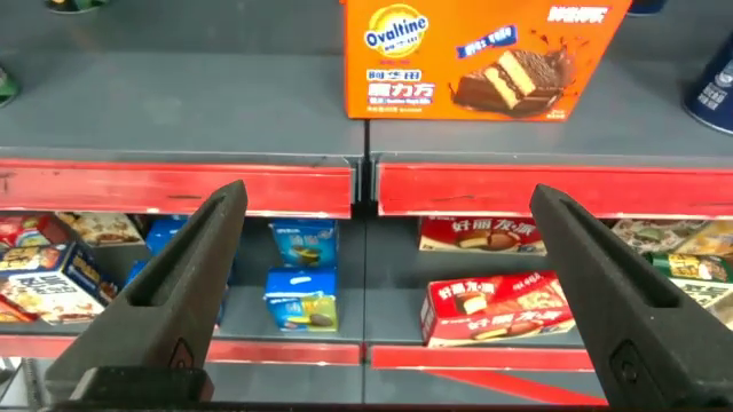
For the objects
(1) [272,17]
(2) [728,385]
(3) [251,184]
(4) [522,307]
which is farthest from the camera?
(4) [522,307]

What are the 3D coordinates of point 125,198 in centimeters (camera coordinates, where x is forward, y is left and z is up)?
(28.0, 18.1, 0.5)

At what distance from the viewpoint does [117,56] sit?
1.159 ft

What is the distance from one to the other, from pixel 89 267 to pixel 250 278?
235mm

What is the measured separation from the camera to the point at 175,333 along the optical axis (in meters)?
0.075

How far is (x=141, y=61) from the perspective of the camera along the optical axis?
348mm

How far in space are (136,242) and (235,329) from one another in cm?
26.3

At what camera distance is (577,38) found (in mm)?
233

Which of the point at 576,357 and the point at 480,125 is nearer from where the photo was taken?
the point at 480,125

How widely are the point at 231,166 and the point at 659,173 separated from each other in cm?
30.1

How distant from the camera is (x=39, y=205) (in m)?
0.283

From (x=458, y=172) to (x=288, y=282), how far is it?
32.4 cm

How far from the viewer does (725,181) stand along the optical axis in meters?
0.258

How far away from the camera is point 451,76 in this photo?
258 mm

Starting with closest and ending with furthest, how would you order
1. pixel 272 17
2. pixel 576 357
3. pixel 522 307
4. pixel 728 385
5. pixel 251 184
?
pixel 728 385, pixel 251 184, pixel 272 17, pixel 522 307, pixel 576 357

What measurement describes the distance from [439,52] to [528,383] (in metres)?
0.895

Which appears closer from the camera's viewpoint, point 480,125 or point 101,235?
point 480,125

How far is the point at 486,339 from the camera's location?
1.839 ft

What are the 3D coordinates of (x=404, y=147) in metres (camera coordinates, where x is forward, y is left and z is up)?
(0.270, -0.029, 0.042)

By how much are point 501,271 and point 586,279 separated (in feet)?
1.973

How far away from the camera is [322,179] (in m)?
0.267

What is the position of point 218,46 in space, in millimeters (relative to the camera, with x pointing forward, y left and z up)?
(363, 144, 156)

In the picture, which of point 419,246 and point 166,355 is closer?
point 166,355
